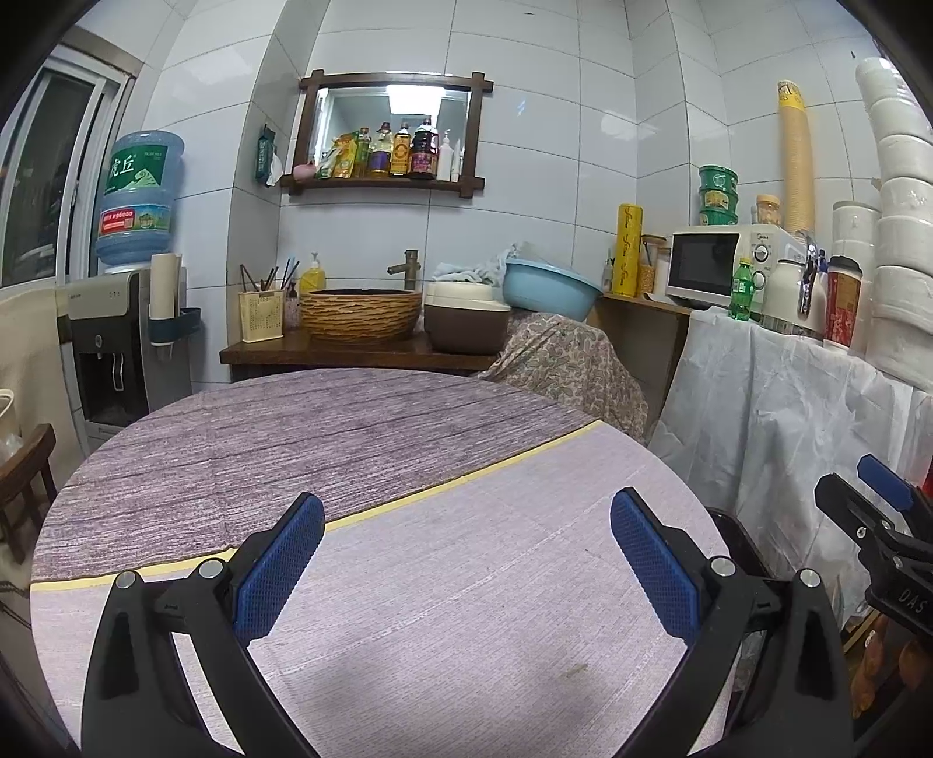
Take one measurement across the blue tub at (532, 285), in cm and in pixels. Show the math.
True size ≈ 14.2 cm
Edge pixels: (546, 312), (556, 266)
Size in the image = √((556 - 546)² + (312 - 266)²) = 47 px
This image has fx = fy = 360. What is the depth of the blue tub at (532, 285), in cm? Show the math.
Distance = focal length · true size / size in the image = 360 · 14.2 / 47 = 108.8 cm
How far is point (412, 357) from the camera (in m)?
0.95
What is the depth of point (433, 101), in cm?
109.0
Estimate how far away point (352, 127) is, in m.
1.08
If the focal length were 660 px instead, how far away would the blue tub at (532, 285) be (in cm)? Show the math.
Distance = focal length · true size / size in the image = 660 · 14.2 / 47 = 199.4 cm
